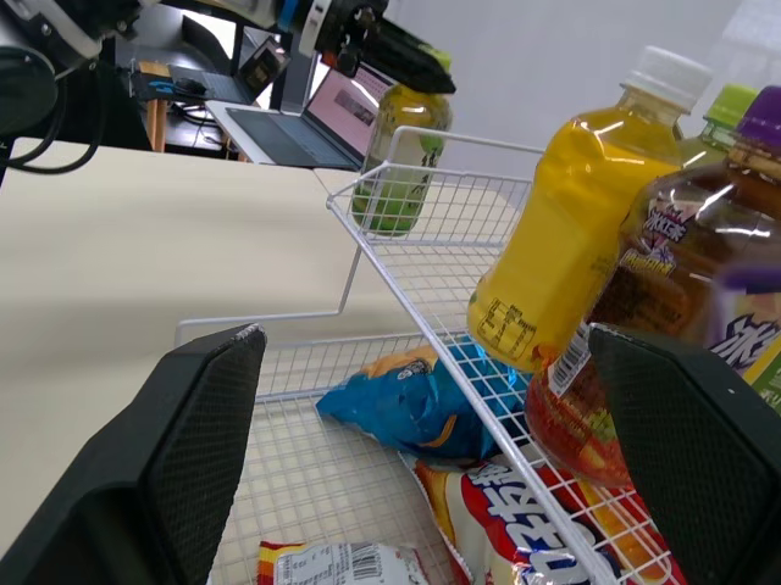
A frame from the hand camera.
Prompt: Suppose the laptop is moved to where the purple-capped bottle at x=701, y=222 now sits. Which way does it go in the image, left or right?
Response: right

Prompt: Taking image rows numbered from the bottom, is the row of the green cap at x=727, y=110 minus the row of the purple-capped bottle at x=701, y=222 positive or negative?
Response: positive

Prompt: Seen from the camera, is the motion right or left when the hand shifts sideways from where the laptop is to where the green cap at x=727, y=110 is?
Response: right

Prompt: What sign is the purple-capped bottle at x=701, y=222's horizontal offset from centre if rightward counts as positive, positive or negative?
Response: positive

Prompt: Would a depth camera at this viewpoint give the laptop a greater depth reading than the green cap at x=727, y=110?
Response: yes

